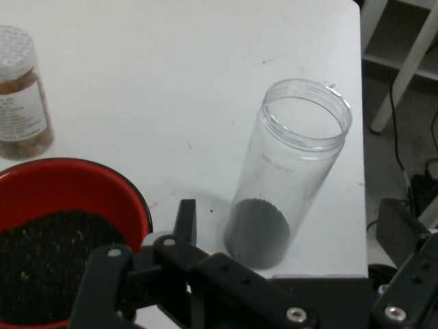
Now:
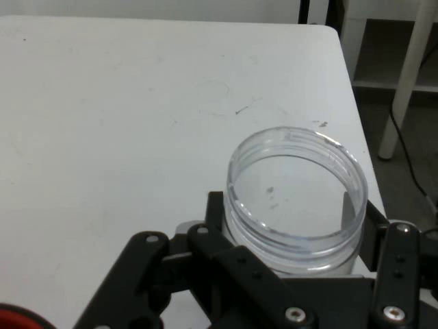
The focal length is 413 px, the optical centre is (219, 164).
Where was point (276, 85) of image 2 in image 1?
[300, 45]
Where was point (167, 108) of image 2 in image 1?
[206, 48]
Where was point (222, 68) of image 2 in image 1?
[255, 21]
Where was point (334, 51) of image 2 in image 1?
[353, 24]
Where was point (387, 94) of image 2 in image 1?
[390, 72]
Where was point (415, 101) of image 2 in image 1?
[414, 84]
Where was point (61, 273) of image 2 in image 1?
[121, 157]
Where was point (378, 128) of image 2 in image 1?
[376, 103]
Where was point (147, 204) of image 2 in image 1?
[186, 121]
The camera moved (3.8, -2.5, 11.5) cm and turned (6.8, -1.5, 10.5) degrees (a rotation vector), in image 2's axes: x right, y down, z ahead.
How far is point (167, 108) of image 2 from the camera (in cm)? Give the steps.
In image 1: (206, 48)
Lens distortion: small
With the camera's turn undone = (206, 48) rotated by (-6.8, 1.5, -10.5) degrees = (201, 102)
Disparity in x = 201 - 167 = 34 px
Pixels from centre = 201 - 219 = -18 px
Depth = (focal length * move right - pixels from centre * move ahead) / disparity = (413 * 3.8 - (-18) * 11.5) / 34 = (1569.4 - (-207)) / 34 = 1776.4 / 34 = 52.2 cm
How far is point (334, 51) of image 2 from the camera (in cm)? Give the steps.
In image 1: (353, 24)
Lens distortion: small
With the camera's turn undone = (353, 24) rotated by (-6.8, 1.5, -10.5) degrees = (337, 54)
Disparity in x = 337 - 334 = 3 px, too small to triangulate
Depth by eye ~ 63.1 cm
